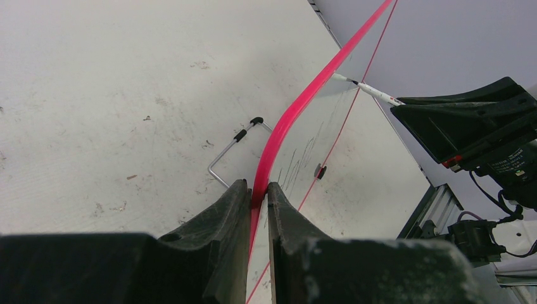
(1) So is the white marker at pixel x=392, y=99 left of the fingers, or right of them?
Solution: right
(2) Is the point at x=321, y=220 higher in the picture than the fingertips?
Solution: no
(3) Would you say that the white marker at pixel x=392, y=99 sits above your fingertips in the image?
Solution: yes
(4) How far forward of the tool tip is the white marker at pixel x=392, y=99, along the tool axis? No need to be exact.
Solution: ~17 cm
